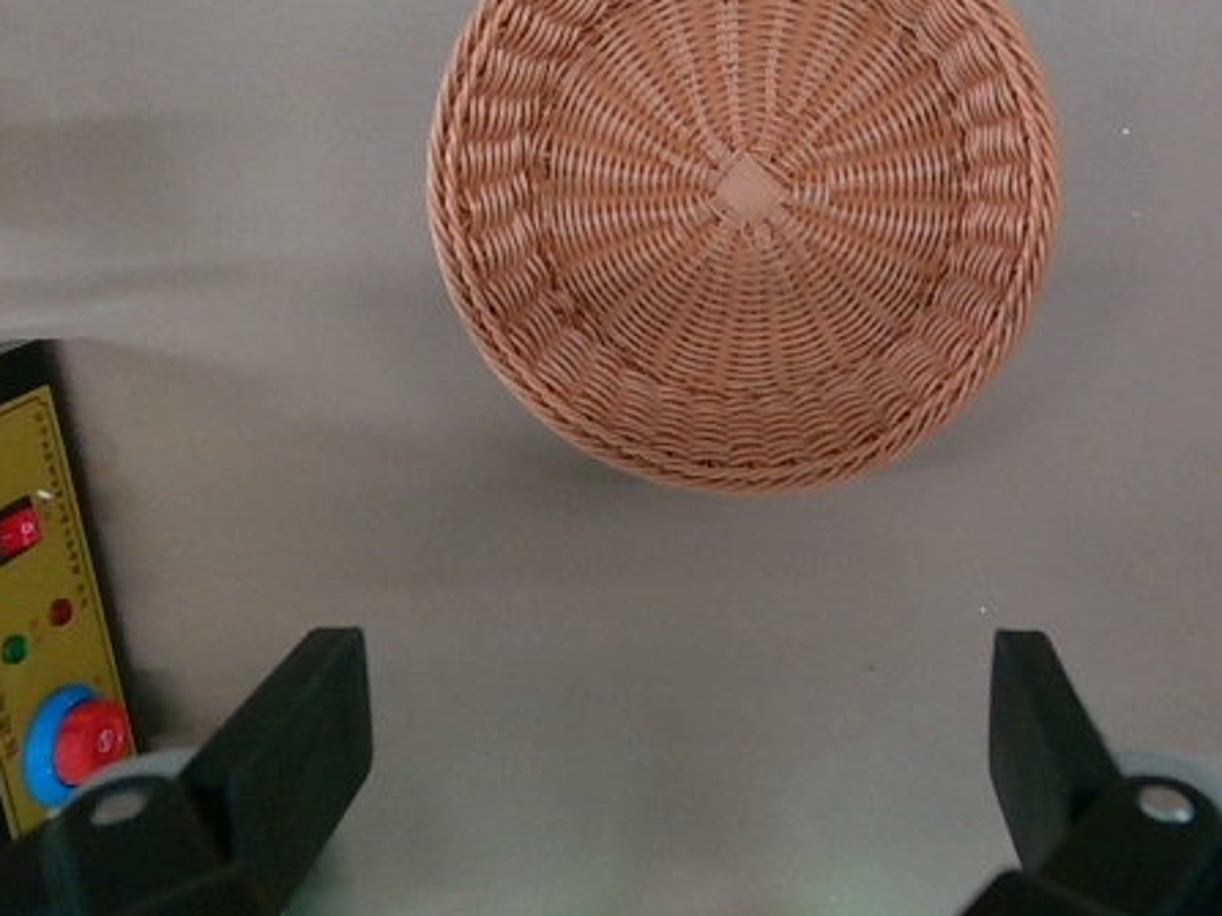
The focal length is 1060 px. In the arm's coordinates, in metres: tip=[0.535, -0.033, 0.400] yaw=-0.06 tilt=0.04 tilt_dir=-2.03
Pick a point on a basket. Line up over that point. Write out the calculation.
Basket: pixel (742, 173)
Spot straight below the gripper: (751, 256)
Gap right in the image: about -0.004 m
Gap up in the image: about 0.042 m
Image right, in the arm's axes = (cos(yaw), sin(yaw)) = (cos(-0.06), sin(-0.06)) = (0.998, -0.060)
Image up, in the arm's axes = (-sin(yaw), cos(yaw)) = (0.060, 0.998)
Move = gap right * image right + gap up * image up = -0.004 * (0.998, -0.060) + 0.042 * (0.060, 0.998) = (-0.001, 0.042) m
Goal = tip + move = (0.535, -0.033) + (-0.001, 0.042) = (0.534, 0.009) m
Length of the move = sqrt((-0.001)^2 + 0.042^2) = 0.042 m
Already lined up (within 0.02 m)? 0.042 >= 0.02, so no
